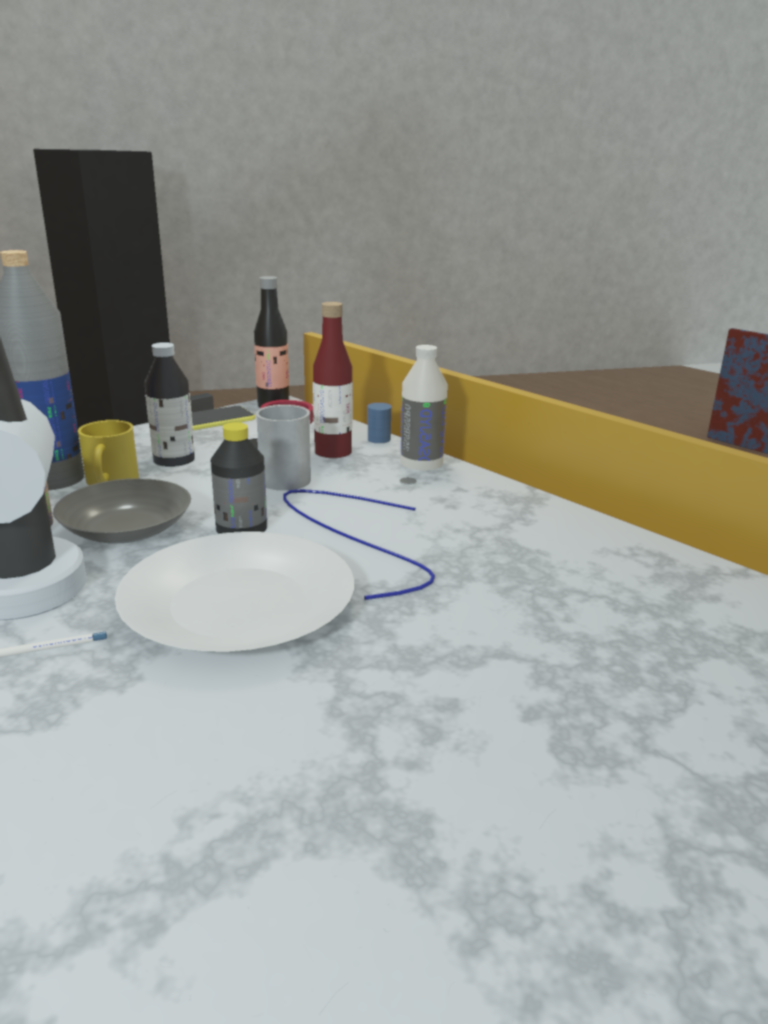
camera to the mug located at x=108, y=451 distance pls
approx. 1.08 m
Depth of the bottle located at x=238, y=483 from the viewer?
approx. 0.93 m
What's the depth to pixel x=306, y=389?
approx. 1.58 m
Checking: how far is the bottle located at x=238, y=483 from the mug located at x=108, y=451?
approx. 0.25 m
How far off is the bowl located at x=122, y=509 from whoever took this picture?
approx. 1.02 m
In terms of depth, which comes first from the camera: pixel x=97, y=171 or pixel x=200, y=273?
pixel x=97, y=171
Depth reading at pixel x=597, y=404?
approx. 4.33 m
Please determine how far apart the bowl located at x=122, y=509 and pixel x=219, y=3 are.
approx. 3.63 m
